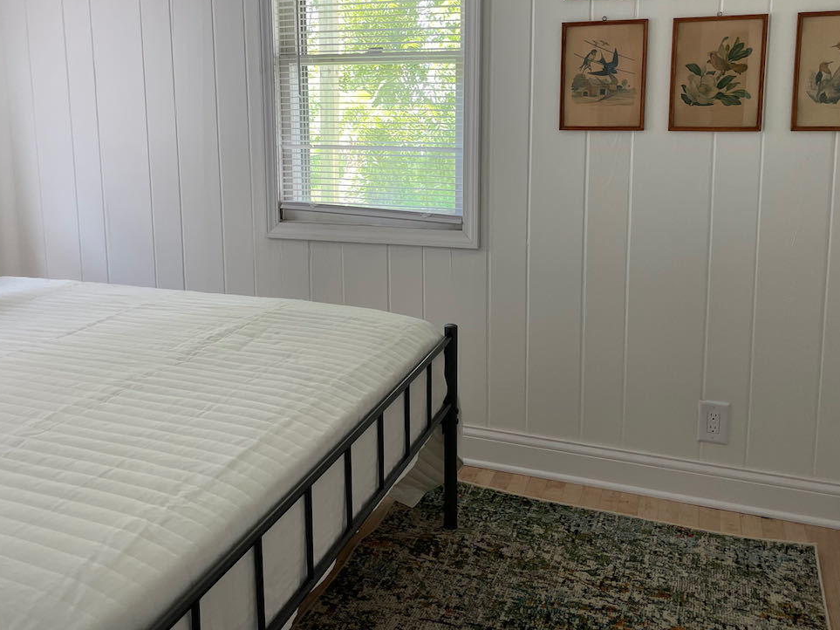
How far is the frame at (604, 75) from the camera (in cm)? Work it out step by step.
Edge pixels: (603, 20), (603, 131)
True size ≈ 32.2 cm
Size in the image = 131 − 20 = 111 px
Focal length ≈ 840 px
Distance from the camera = focal length × true size / size in the image = 840 × 32.2 / 111 = 243.7 cm
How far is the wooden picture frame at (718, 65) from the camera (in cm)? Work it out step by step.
Edge pixels: (718, 16), (718, 131)
True size ≈ 32.0 cm
Size in the image = 131 − 16 = 115 px
Distance from the camera = focal length × true size / size in the image = 840 × 32.0 / 115 = 233.7 cm
